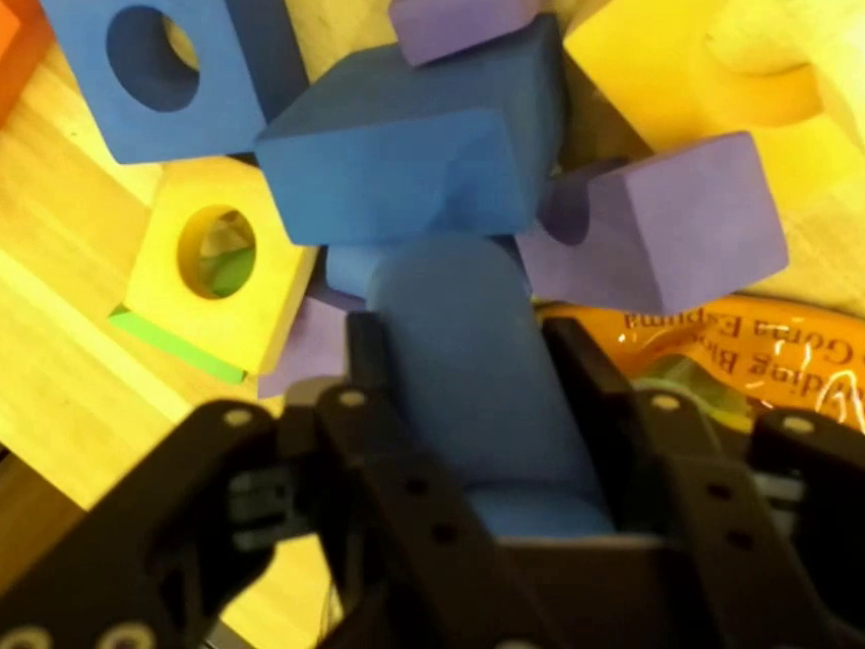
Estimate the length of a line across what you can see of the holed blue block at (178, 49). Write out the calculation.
Actual size: about 8.3 cm
Edge pixels: (76, 82), (288, 16)
Size in pixels = sqrt((288 - 76)^2 + (82 - 16)^2) = 222 px
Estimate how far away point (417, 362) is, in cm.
14.7
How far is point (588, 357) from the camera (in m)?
0.148
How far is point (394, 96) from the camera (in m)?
0.212
